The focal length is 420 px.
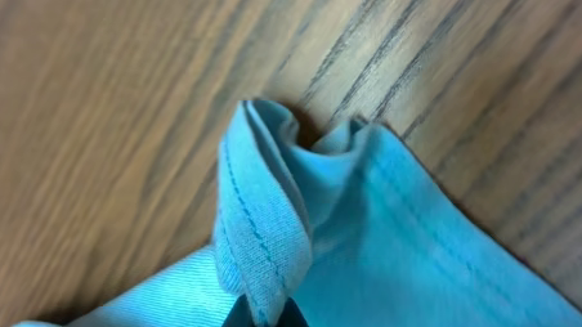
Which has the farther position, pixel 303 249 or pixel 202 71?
pixel 202 71

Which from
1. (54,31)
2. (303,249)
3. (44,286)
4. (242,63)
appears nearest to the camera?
(303,249)

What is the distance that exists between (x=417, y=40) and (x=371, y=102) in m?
0.019

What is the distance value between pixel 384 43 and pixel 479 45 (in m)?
0.023

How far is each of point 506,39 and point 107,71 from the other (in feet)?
0.401

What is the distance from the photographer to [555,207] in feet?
0.344

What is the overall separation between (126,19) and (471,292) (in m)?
0.133

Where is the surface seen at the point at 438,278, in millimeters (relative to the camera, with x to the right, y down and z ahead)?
(39, 30, 113)

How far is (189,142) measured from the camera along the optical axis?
136 mm

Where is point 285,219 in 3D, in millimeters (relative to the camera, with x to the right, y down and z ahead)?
(-2, 13, 99)

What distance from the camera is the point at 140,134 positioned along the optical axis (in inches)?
5.59

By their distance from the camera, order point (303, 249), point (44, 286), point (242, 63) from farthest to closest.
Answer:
point (44, 286)
point (242, 63)
point (303, 249)

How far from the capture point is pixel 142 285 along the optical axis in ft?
0.491

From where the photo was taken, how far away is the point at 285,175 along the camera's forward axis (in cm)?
10.5

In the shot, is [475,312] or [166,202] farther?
[166,202]

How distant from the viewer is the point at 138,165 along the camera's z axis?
0.144 meters

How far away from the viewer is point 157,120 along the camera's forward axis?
139 millimetres

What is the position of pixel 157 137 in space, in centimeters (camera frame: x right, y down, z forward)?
(-4.6, -0.9, 14.0)

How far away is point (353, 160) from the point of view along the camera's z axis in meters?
0.113

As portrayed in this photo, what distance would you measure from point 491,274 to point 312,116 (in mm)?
62

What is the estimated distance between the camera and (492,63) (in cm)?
10.4

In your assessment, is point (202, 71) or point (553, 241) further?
point (202, 71)

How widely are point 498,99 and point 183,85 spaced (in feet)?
0.297
